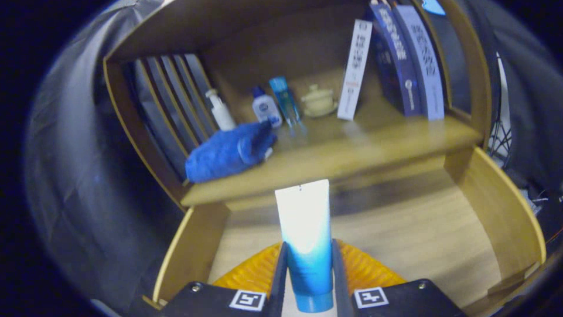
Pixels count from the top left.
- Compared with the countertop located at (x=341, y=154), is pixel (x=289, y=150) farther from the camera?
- Yep.
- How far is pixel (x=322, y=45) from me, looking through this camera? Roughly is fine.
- The depth is 43 centimeters.
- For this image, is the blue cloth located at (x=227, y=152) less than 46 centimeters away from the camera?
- Yep.
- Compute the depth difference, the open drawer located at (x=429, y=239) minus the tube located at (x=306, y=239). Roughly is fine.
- Something like 7 centimeters.
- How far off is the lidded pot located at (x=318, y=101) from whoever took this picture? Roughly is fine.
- The depth is 42 centimeters.
